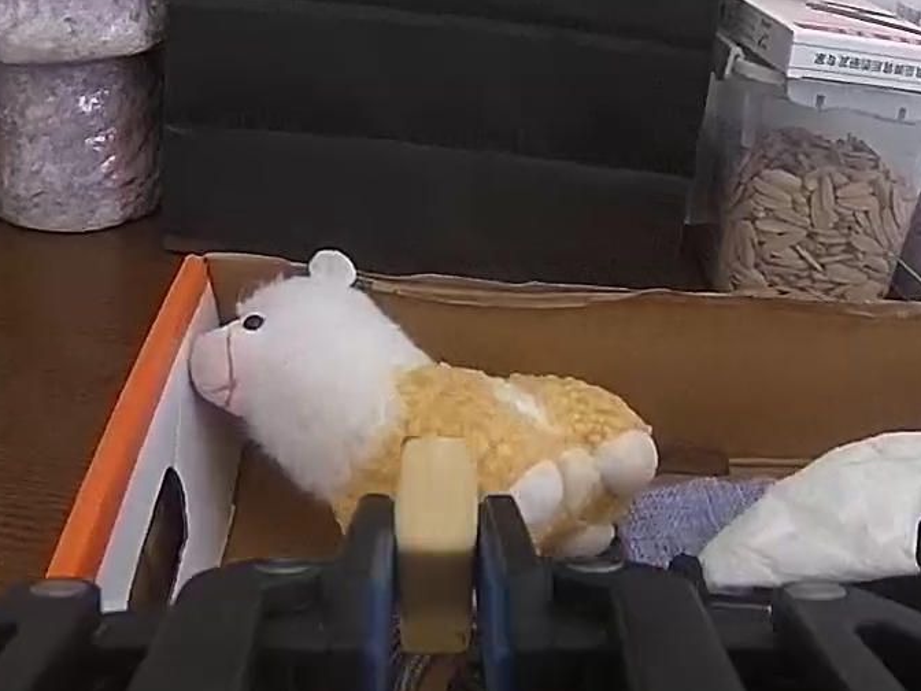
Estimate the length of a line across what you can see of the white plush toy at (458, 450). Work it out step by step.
True size: about 13.0 cm
Endpoints: (220, 327), (613, 530)
Size in the image = sqrt((613 - 220)^2 + (530 - 327)^2) = 442 px
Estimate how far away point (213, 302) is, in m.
0.32
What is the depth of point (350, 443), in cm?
26.2
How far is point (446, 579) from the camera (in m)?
0.12
